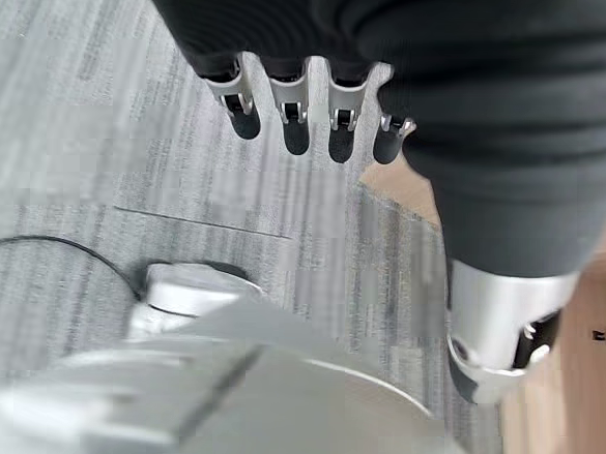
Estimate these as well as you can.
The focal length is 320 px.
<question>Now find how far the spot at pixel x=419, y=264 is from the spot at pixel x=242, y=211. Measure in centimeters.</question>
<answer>Roughly 39.7 centimeters</answer>
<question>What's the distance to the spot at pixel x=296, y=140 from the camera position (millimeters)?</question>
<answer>Roughly 182 millimeters</answer>
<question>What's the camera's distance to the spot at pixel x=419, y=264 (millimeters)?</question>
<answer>Roughly 704 millimeters</answer>
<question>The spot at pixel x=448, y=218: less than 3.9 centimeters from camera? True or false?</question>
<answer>False</answer>
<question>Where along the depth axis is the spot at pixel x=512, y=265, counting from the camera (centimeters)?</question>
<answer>Roughly 6.2 centimeters</answer>
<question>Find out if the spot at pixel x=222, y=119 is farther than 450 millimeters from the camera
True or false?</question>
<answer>True</answer>
